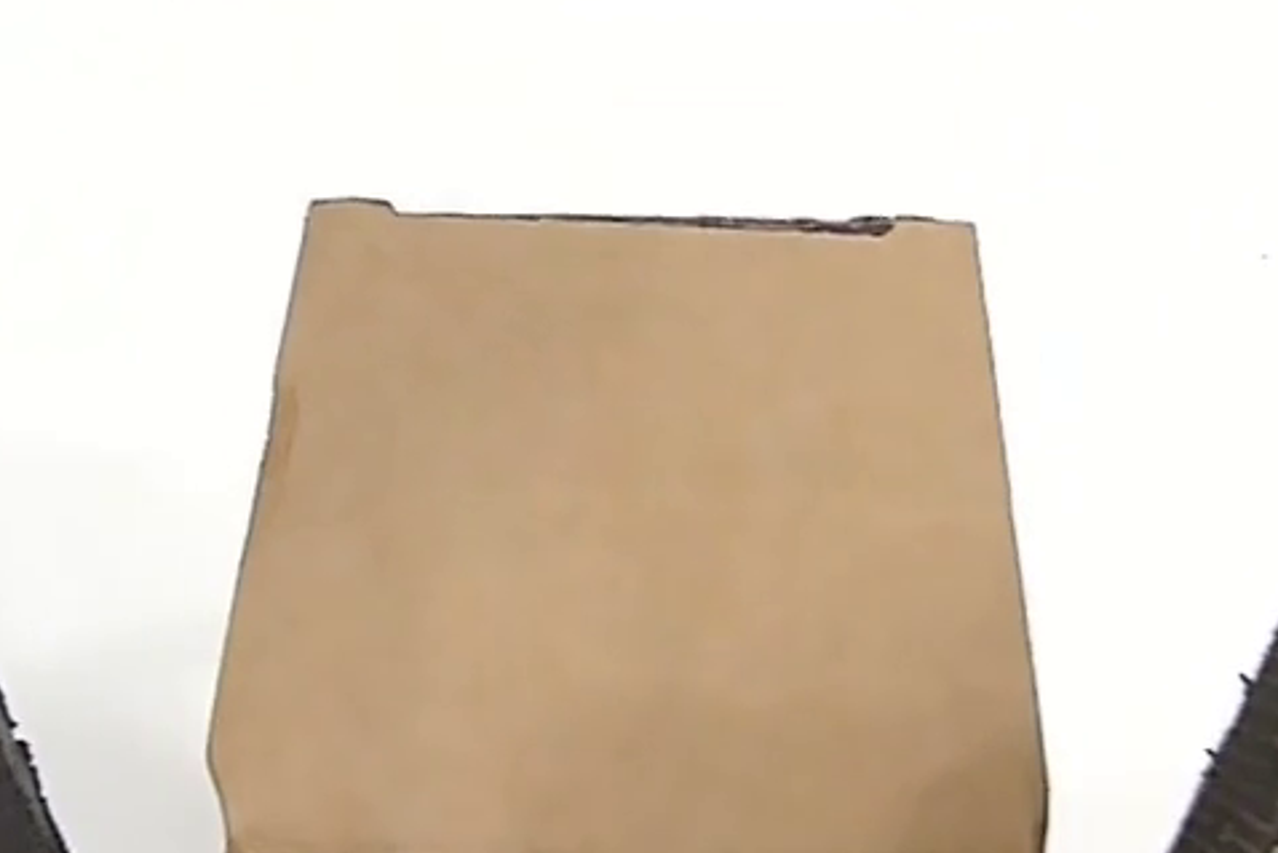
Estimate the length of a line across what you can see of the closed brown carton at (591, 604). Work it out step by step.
True size ≈ 8.0 cm
Opposite edges: (234, 597), (1028, 614)
Apparent size = √((1028 - 234)² + (614 - 597)²) = 794 px
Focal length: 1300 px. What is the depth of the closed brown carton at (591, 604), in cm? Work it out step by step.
Depth = focal length × true size / apparent size = 1300 × 8.0 / 794 = 13.1 cm
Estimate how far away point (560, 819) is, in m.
0.120
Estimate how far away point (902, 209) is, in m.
0.275
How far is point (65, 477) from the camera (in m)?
0.235
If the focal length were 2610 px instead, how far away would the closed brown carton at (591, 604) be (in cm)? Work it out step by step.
Depth = focal length × true size / apparent size = 2610 × 8.0 / 794 = 26.3 cm
